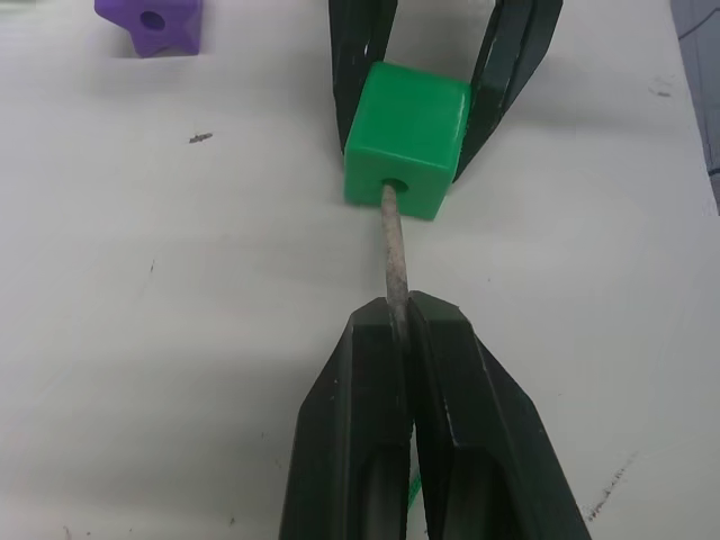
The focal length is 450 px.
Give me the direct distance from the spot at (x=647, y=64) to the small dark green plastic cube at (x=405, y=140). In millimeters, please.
roughly 110 millimeters

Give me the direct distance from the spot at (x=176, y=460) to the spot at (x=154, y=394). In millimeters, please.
roughly 17 millimeters

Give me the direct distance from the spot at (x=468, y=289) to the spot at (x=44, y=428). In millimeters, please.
roughly 111 millimeters

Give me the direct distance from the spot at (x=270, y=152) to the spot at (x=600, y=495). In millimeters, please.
roughly 126 millimeters

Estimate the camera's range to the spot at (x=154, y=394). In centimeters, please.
The spot at (x=154, y=394) sits about 10.8 centimeters away.

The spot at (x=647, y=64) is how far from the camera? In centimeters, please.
Roughly 15.4 centimeters from the viewpoint.

